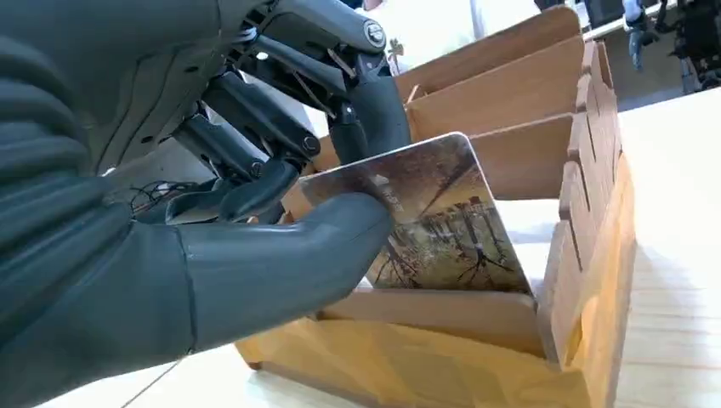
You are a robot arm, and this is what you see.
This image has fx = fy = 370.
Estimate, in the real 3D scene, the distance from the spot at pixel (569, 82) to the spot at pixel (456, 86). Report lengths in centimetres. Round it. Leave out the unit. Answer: 6
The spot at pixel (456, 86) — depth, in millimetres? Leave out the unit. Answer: 228
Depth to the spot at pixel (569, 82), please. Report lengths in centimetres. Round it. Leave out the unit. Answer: 20
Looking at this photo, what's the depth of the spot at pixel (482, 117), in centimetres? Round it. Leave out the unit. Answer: 23
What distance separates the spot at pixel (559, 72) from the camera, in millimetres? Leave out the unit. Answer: 200
